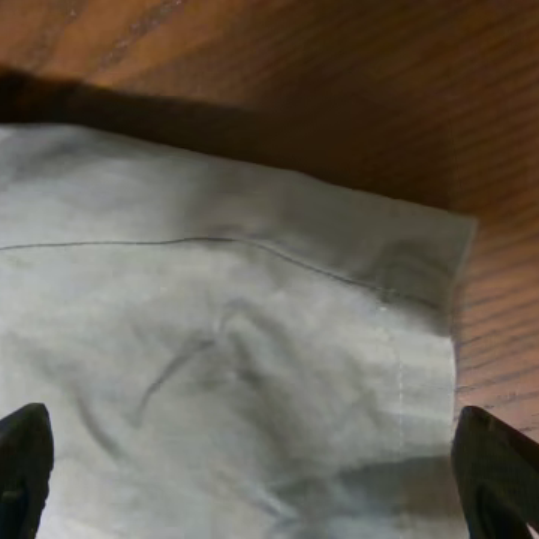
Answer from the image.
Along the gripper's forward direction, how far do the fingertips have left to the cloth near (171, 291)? Roughly 7.7 cm.
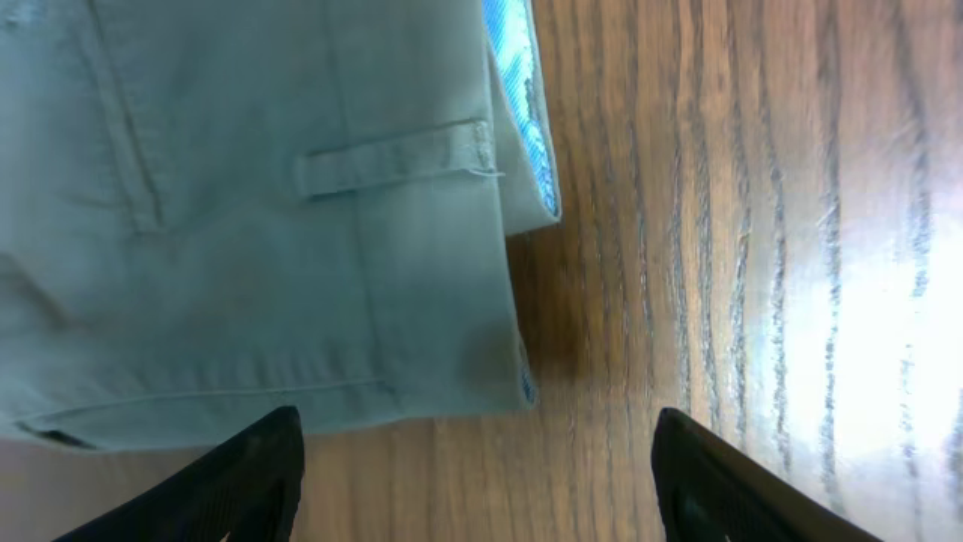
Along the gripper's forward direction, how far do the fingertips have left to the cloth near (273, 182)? Roughly 4.9 cm.
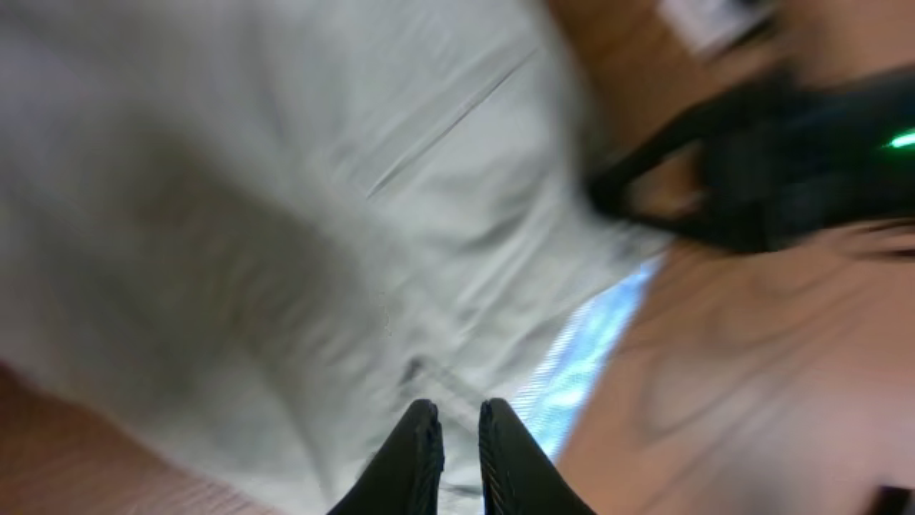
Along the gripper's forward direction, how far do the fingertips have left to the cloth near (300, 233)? Roughly 11.3 cm.
